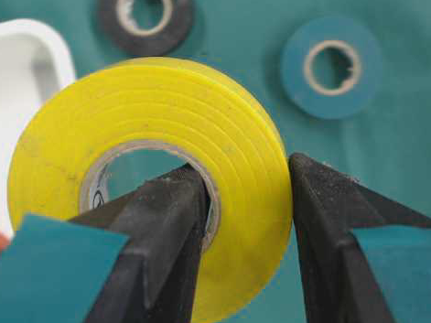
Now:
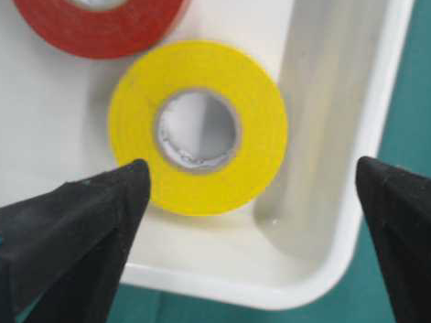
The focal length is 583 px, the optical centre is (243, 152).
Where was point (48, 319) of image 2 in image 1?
on the gripper
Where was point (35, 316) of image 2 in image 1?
on the gripper
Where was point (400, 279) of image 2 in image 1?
on the gripper
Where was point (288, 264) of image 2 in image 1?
out of view
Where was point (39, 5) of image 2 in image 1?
out of view
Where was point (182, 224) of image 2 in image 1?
out of view
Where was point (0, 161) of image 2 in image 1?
out of view
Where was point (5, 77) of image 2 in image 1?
out of view
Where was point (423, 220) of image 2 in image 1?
on the gripper
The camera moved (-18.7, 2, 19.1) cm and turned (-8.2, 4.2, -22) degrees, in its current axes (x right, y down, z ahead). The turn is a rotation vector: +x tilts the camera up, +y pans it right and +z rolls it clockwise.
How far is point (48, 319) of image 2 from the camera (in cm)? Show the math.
Same point in image 1: it moves with the camera, so can't triangulate
Depth ~ 12.7 cm
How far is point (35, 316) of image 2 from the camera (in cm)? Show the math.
Same point in image 1: it moves with the camera, so can't triangulate
Depth ~ 12.7 cm
